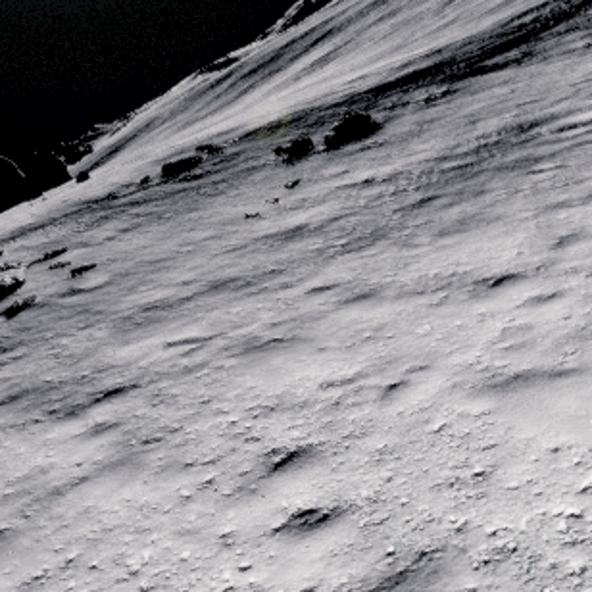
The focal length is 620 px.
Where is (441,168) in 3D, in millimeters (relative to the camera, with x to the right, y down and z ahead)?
(4080, -3618, 16674)

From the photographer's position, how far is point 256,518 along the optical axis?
5.70m

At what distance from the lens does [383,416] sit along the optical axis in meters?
6.52

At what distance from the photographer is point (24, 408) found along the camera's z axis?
33.2 feet

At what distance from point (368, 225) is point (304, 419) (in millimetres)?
7639

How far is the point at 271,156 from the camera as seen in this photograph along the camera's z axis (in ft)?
83.5

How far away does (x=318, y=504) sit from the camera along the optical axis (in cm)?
555

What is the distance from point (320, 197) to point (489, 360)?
11.8 meters

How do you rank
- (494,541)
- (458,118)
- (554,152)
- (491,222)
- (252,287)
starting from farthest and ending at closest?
1. (458,118)
2. (554,152)
3. (252,287)
4. (491,222)
5. (494,541)

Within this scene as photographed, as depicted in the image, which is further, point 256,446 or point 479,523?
point 256,446

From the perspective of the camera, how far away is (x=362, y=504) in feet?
17.4

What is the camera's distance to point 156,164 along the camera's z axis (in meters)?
31.9

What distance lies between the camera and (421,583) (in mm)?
4307

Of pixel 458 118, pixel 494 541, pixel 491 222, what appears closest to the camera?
pixel 494 541

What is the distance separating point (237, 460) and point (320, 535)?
1.73 meters

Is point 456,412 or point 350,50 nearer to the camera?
point 456,412

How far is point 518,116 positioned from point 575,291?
529 inches

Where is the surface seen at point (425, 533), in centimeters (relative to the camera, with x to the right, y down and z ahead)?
(97, 172, 472)

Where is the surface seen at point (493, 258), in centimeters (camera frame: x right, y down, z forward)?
(316, -63, 964)

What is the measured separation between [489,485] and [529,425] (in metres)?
0.80

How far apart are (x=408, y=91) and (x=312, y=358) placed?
23.3 m

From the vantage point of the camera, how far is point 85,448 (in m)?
8.14

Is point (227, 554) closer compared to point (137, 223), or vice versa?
point (227, 554)
